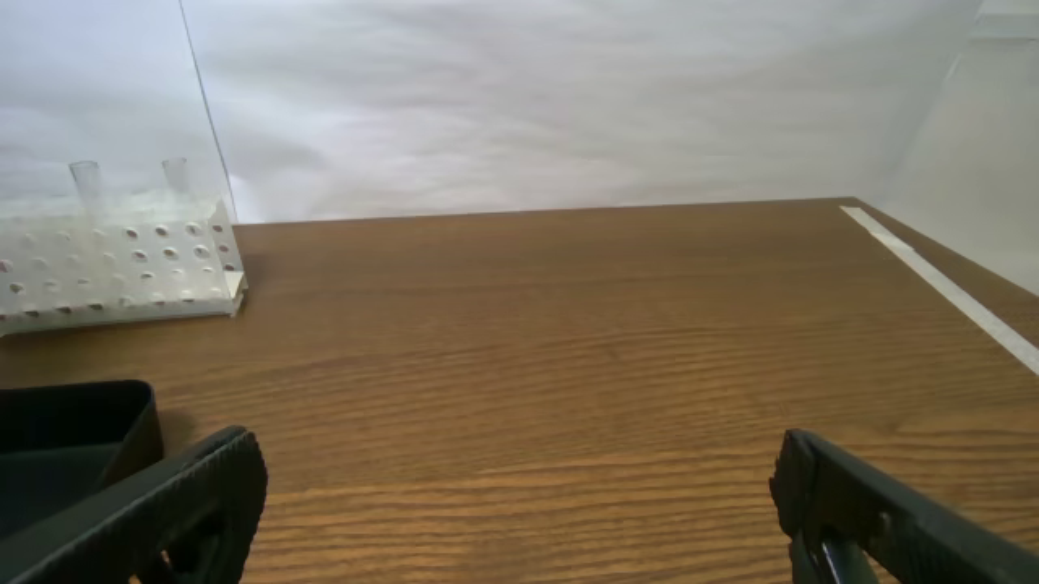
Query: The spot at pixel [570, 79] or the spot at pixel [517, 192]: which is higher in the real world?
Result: It's the spot at pixel [570, 79].
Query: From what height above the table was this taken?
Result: The camera is at 25.6 cm.
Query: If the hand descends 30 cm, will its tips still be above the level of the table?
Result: no
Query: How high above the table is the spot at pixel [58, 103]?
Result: Its height is 13.5 cm.
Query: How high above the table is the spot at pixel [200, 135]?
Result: Its height is 10.1 cm.
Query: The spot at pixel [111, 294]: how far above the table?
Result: It's 3.0 cm up.
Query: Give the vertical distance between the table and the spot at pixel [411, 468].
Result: Its height is 0.0 cm.
